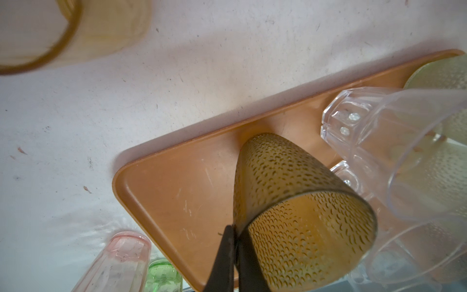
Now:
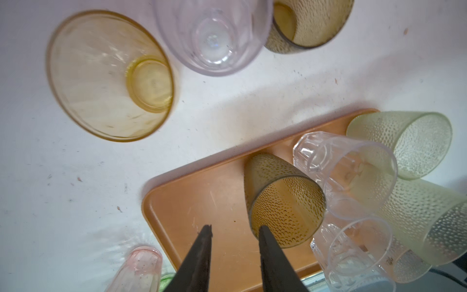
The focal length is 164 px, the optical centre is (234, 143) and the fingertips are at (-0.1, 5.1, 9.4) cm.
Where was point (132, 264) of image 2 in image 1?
[113, 251]
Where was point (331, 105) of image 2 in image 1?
[389, 45]
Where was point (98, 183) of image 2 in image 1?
[50, 156]
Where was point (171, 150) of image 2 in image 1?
[146, 111]
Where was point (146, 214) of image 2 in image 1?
[121, 196]
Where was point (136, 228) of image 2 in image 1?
[114, 212]
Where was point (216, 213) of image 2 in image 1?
[214, 196]
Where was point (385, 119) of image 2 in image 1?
out of view
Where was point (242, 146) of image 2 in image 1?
[250, 107]
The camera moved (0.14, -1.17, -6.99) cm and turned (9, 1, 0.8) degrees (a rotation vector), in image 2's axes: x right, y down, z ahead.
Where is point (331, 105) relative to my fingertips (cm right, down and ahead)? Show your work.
Same point in image 1: (389, 45)
Lens distortion: small
Corrected for the turn = (389, 45) rotated by (-9, -1, -0.8) degrees = (371, 76)
Disparity in x = 371 - 331 = 40 px
Pixels from centre = 371 - 234 = 137 px
Depth = (focal length × move right - pixels from centre × move ahead) / disparity = (164 × 0.14 - 137 × (-6.99)) / 40 = (22.96 - (-957.63)) / 40 = 980.59 / 40 = 24.5 cm
Right of the camera ≈ 14.4 cm
Down from the camera ≈ -5.3 cm
From the fingertips = (right, down, depth) - fingertips = (14.4, -5.3, 24.5) - (-0.1, 5.1, 9.4) = (14.5, -10.4, 15.1) cm
Between the fingers? no
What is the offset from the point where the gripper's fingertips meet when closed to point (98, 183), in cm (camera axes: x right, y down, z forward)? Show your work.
Same point in image 1: (50, 156)
Lens distortion: small
Corrected for the turn = (50, 156) rotated by (-9, -1, -0.8) degrees = (39, 186)
Disparity in x = 39 - 98 = -59 px
Pixels from centre = 39 - 234 = -195 px
Depth = (focal length × move right - pixels from centre × move ahead) / disparity = (164 × 0.14 - (-195) × (-6.99)) / (-59) = (22.96 - 1363.05) / (-59) = -1340.09 / (-59) = 22.7 cm
Right of the camera ≈ -19.0 cm
Down from the camera ≈ 5.2 cm
From the fingertips = (right, down, depth) - fingertips = (-19.0, 5.2, 22.7) - (-0.1, 5.1, 9.4) = (-18.9, 0.1, 13.3) cm
Between the fingers? no
